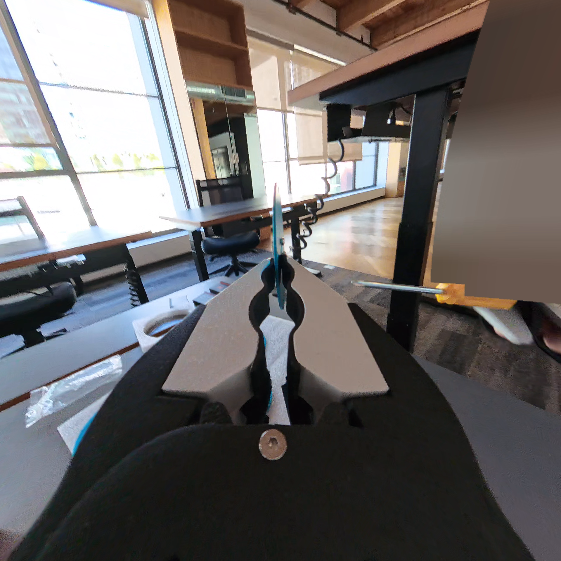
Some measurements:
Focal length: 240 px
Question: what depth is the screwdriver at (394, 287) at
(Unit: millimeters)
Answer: 207 mm from the camera.

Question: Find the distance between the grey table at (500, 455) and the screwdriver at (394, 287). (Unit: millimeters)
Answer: Estimated: 181 mm.

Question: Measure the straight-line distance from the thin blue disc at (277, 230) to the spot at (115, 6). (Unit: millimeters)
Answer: 3880 mm

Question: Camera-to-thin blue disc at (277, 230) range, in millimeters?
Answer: It's about 117 mm away.

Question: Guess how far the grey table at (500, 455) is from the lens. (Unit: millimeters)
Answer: Maybe 213 mm.

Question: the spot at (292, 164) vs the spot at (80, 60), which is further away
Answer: My answer is the spot at (292, 164).

